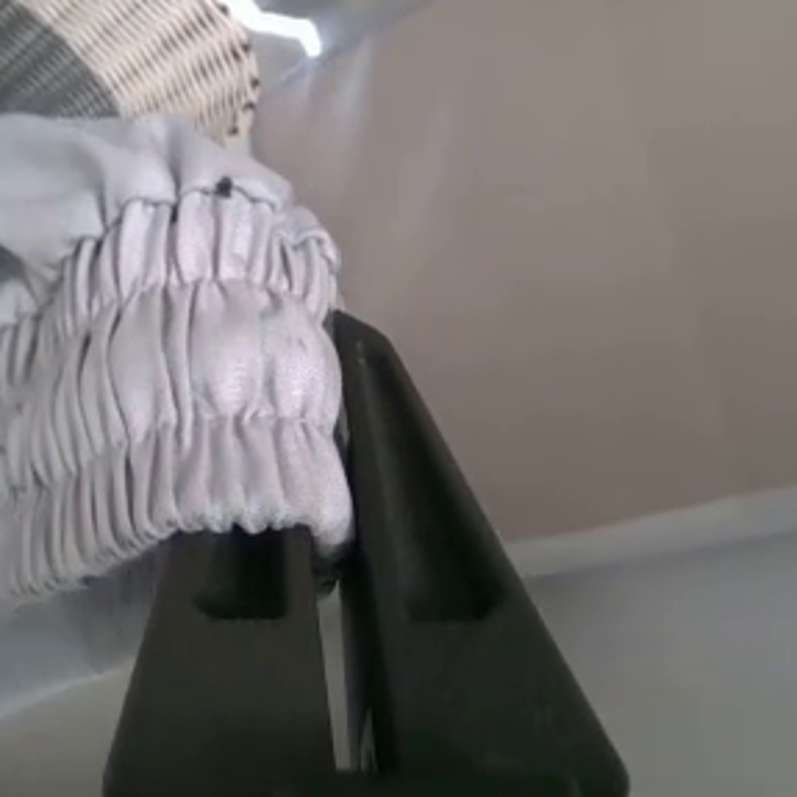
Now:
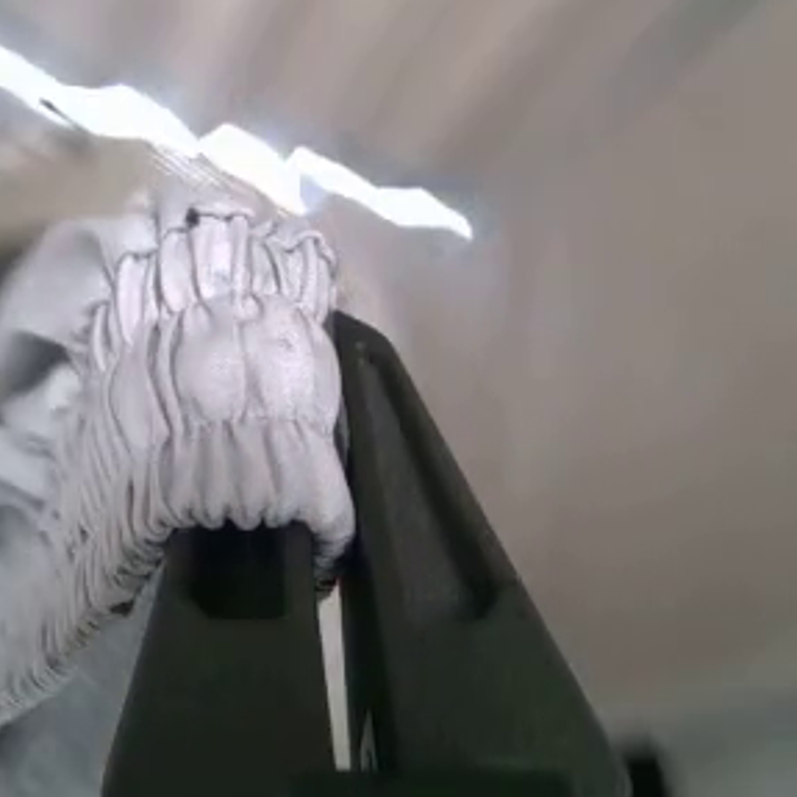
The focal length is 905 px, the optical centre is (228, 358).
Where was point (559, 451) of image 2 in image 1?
[391, 288]
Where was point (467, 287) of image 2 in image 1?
[315, 102]
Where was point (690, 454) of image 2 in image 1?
[525, 305]
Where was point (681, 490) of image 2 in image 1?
[511, 340]
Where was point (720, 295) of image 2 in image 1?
[583, 147]
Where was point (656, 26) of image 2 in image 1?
out of view
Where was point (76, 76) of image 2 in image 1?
out of view
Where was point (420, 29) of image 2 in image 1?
out of view
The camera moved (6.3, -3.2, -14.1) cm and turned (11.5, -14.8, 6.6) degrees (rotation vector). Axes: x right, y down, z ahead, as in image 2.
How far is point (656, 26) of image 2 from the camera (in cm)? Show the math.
Same point in image 1: out of view, so can't triangulate
Depth ≈ 138.9 cm
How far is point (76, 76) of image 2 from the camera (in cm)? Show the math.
Same point in image 1: out of view, so can't triangulate
Depth ≈ 148.7 cm
